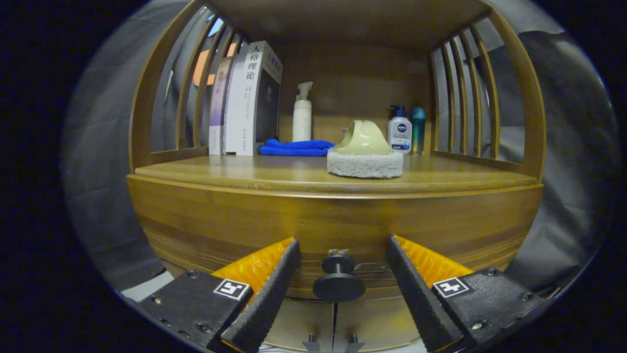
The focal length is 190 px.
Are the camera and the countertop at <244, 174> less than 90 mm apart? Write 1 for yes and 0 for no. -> 0
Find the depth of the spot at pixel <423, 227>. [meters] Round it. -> The spot at pixel <423, 227> sits about 0.14 m away.
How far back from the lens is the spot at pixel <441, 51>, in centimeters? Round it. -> About 32 cm.
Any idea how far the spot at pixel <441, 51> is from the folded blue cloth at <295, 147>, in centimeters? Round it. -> roughly 48 cm
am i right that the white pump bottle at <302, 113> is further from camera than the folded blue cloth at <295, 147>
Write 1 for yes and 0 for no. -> 1
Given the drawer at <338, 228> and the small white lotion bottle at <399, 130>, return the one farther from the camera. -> The small white lotion bottle is more distant.
